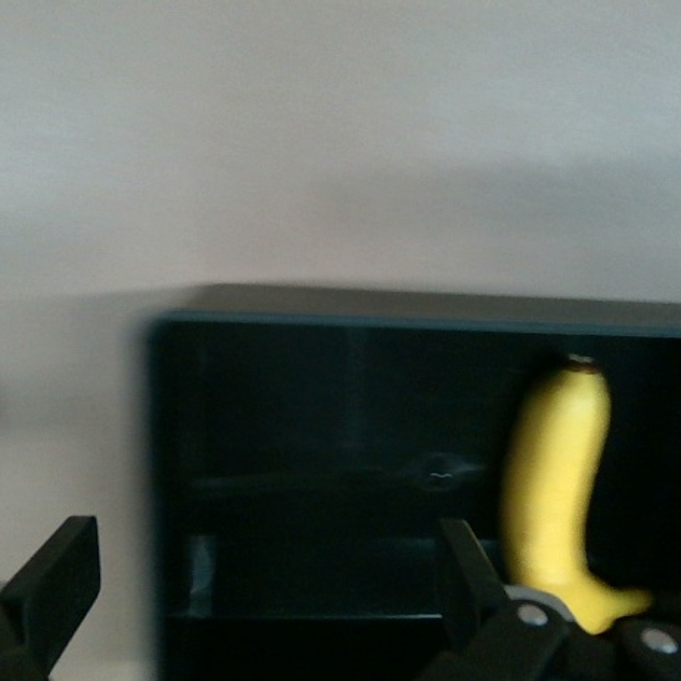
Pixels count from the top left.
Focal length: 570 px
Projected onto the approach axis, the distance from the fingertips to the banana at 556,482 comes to 0.15 m.
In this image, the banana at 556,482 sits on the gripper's right.
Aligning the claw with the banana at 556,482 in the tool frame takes 0.15 m to the right and 0.03 m down.
